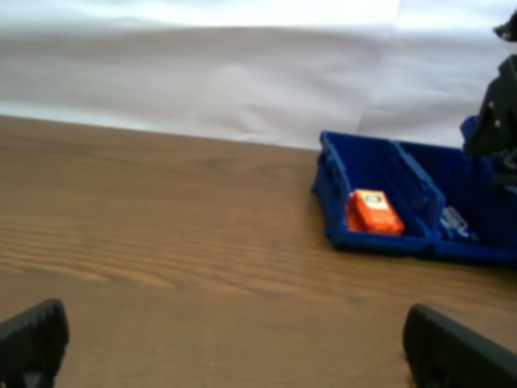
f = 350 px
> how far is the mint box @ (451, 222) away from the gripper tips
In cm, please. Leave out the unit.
42.9
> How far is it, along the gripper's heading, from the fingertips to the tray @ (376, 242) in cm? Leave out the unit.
24.7
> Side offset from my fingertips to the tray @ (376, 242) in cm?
right by 14.2
